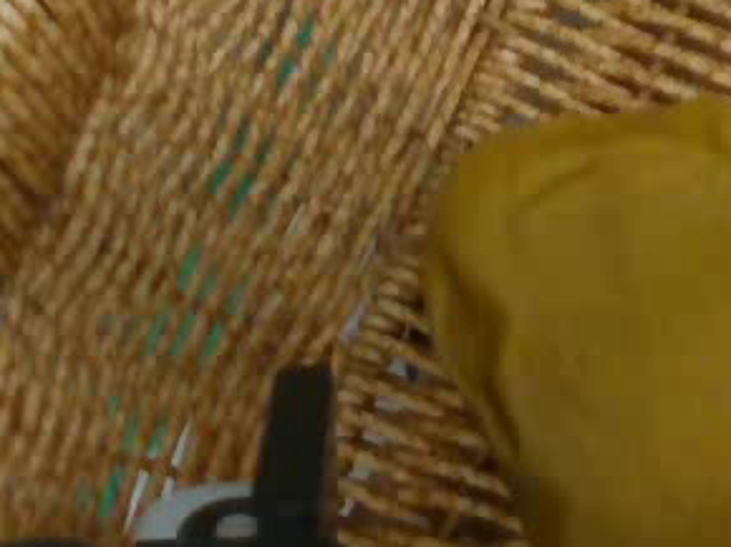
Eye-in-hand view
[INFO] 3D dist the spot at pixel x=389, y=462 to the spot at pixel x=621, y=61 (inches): 3.0
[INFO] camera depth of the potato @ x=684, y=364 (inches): 7.4
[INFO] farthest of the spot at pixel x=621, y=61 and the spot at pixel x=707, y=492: spot at pixel x=621, y=61
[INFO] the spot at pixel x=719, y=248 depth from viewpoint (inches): 7.6
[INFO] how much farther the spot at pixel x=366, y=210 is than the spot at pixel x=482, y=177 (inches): 1.5
